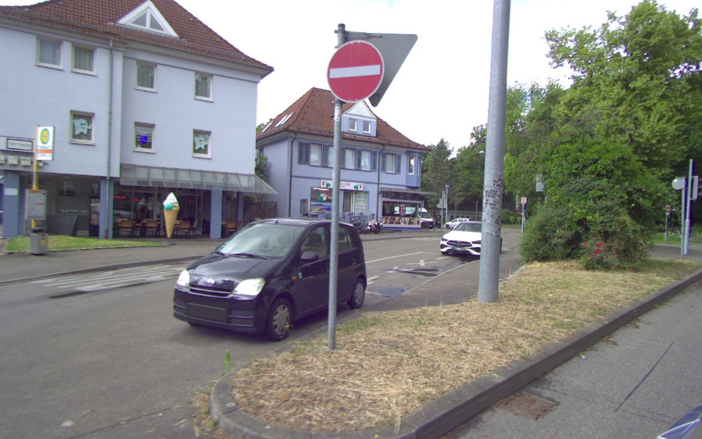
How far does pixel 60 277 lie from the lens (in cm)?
958

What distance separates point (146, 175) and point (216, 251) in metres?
16.7

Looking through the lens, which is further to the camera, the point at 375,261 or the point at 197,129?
the point at 197,129

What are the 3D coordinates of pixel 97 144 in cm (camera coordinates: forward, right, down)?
(1854, -1127, -321)

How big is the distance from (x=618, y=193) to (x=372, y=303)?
2664cm

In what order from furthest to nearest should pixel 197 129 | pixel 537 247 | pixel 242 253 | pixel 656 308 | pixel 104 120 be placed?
pixel 197 129
pixel 104 120
pixel 537 247
pixel 656 308
pixel 242 253

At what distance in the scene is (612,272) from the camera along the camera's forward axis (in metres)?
10.9

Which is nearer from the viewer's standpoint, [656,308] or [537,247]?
[656,308]

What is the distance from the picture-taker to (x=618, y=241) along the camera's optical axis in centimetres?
1185

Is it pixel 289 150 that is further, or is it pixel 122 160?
pixel 289 150

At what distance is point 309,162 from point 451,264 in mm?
20604

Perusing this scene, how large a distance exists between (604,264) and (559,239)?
4.26 ft

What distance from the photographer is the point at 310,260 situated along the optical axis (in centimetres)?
566

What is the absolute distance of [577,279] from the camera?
32.1ft

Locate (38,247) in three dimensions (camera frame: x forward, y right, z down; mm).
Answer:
(11698, -8832, 767)

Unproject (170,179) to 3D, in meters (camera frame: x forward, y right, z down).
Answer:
(20.76, -8.85, -1.89)

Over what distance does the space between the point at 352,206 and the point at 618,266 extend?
83.4ft

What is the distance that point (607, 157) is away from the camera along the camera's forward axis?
1232 centimetres

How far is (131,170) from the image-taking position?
20.0 meters

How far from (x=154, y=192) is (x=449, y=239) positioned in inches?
599

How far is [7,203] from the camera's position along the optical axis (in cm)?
1700

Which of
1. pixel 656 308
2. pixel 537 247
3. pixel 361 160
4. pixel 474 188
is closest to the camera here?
pixel 656 308

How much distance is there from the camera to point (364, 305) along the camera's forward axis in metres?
36.7
